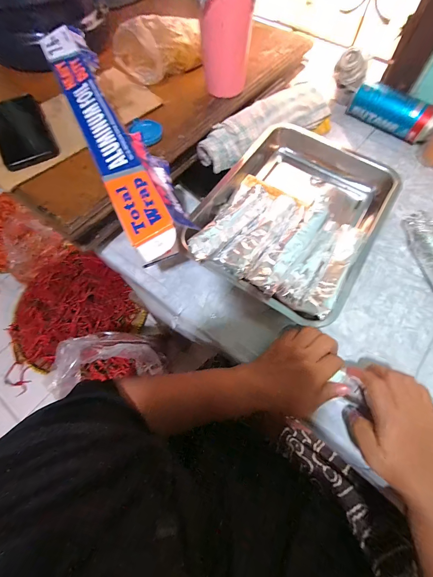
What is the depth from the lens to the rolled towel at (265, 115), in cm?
49.2
